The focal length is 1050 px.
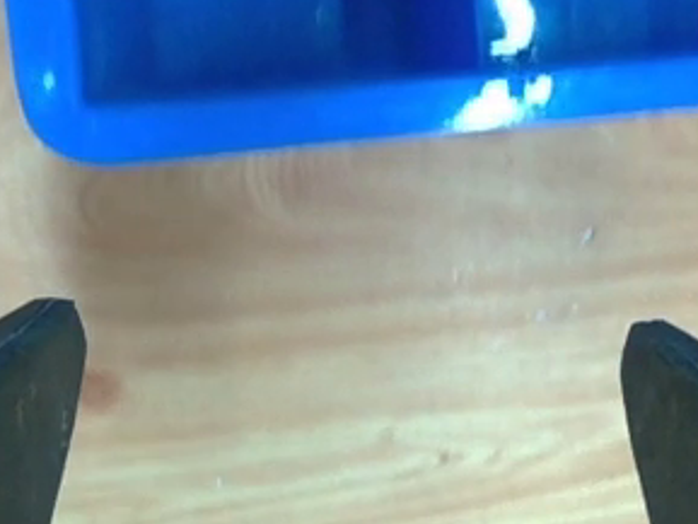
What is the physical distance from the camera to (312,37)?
27.0 centimetres

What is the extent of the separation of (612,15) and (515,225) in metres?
0.063

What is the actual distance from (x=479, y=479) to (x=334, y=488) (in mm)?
42

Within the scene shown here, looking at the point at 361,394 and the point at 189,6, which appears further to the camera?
the point at 361,394

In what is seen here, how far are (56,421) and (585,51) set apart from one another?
191mm

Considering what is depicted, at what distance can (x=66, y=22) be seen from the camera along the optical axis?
17.9 centimetres

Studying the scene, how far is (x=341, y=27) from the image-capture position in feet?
0.887

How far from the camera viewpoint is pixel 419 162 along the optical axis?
283mm

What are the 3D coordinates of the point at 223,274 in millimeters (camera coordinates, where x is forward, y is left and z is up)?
(279, 33, -3)

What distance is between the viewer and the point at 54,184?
0.877ft

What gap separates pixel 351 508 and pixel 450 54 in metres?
0.133

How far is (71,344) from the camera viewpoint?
0.149 m

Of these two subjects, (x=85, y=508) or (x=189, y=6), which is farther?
(x=85, y=508)

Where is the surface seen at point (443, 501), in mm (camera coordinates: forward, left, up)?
(301, -27, -68)

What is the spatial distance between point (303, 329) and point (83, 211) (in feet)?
0.218

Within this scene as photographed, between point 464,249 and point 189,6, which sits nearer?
point 189,6

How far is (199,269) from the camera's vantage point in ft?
0.911

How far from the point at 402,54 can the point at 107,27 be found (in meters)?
0.076

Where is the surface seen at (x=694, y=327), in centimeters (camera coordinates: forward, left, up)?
(30.7, -10.1, -1.9)

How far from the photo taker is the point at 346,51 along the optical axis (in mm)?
272

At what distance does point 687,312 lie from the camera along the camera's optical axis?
0.305 meters
